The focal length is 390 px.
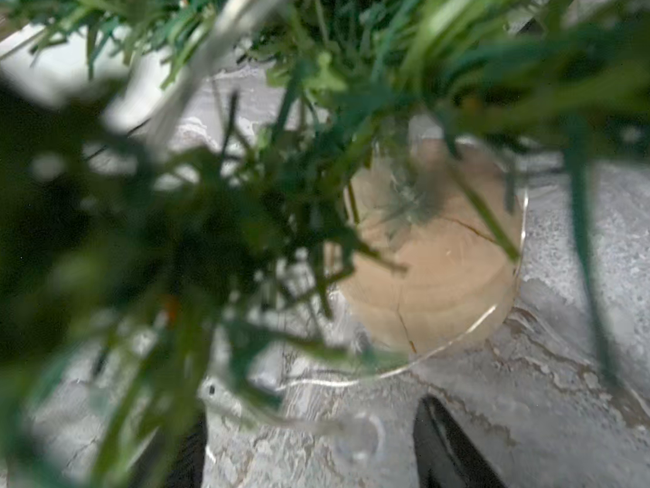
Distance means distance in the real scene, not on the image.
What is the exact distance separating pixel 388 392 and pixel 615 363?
0.10 metres

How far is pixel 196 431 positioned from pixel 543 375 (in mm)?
159

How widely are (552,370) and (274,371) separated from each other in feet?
0.46

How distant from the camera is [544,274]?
208 millimetres

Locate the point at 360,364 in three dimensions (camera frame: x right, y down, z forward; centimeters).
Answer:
(1.8, 5.6, 20.9)

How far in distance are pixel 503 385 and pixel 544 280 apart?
5.5cm

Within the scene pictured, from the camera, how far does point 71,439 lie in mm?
252

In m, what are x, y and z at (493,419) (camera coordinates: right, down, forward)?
(0.075, 0.071, 0.185)

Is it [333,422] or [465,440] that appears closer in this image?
[465,440]

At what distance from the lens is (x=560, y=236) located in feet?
0.70

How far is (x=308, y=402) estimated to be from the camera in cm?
21.7

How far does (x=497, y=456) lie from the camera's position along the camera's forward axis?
0.18m

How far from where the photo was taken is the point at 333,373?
0.22 meters

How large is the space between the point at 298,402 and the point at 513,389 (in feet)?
0.35

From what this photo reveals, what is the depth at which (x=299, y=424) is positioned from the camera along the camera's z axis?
0.690 feet

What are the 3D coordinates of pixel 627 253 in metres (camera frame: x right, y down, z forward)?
(0.149, 0.003, 0.199)

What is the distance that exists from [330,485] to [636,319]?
156 millimetres

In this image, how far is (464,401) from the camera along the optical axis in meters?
0.19

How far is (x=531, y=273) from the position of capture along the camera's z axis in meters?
0.21
